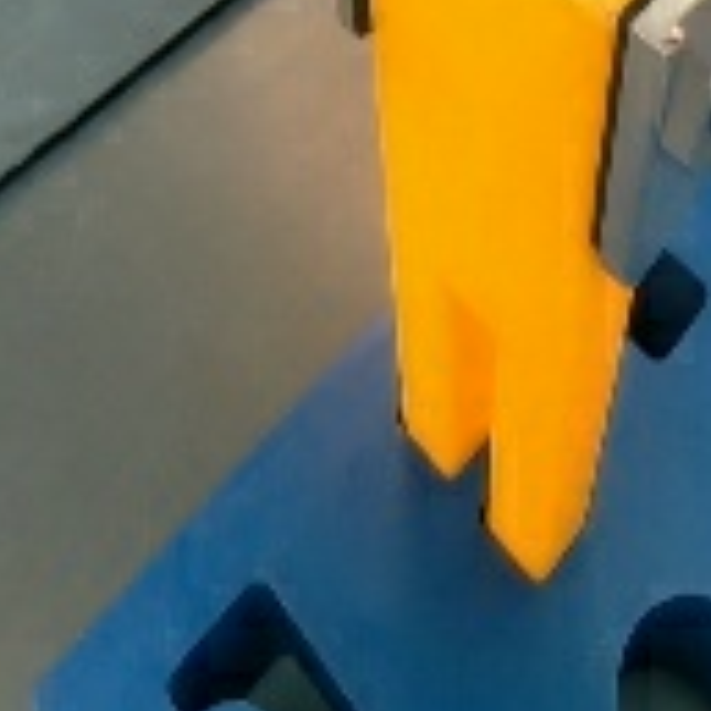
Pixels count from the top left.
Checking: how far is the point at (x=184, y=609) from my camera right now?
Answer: The depth is 22.9 cm.
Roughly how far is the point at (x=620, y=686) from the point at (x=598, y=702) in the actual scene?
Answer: That's roughly 4.9 cm.
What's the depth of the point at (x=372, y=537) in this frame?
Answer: It's about 23.2 cm away.
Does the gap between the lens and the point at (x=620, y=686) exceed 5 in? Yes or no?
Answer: Yes.
